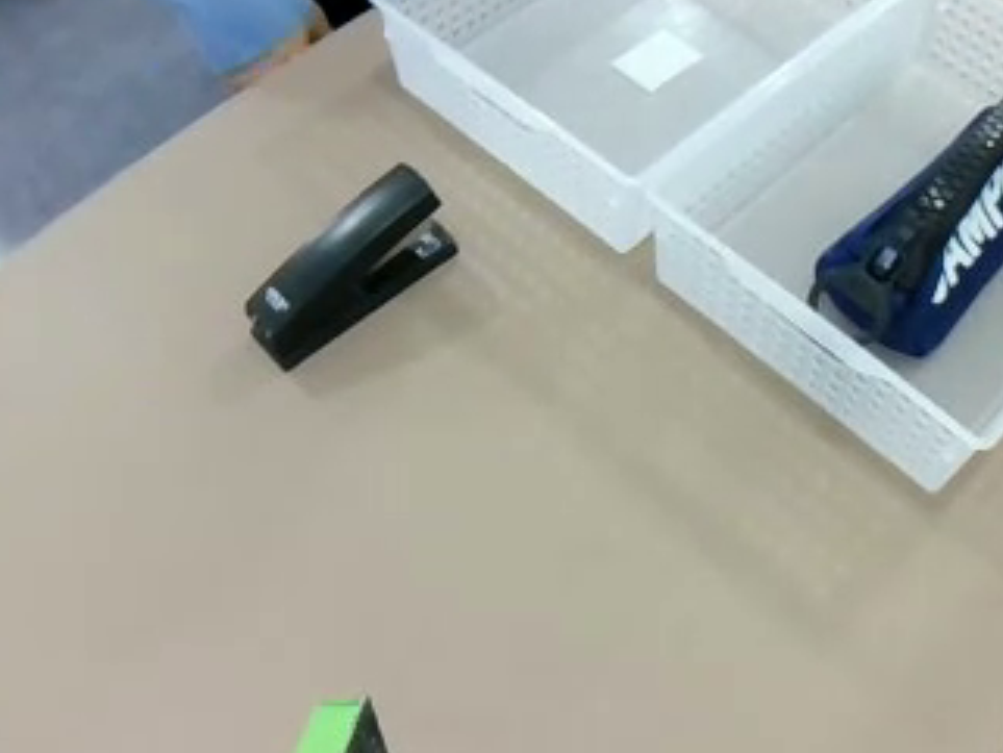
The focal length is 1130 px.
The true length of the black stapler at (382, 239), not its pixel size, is 115 millimetres.
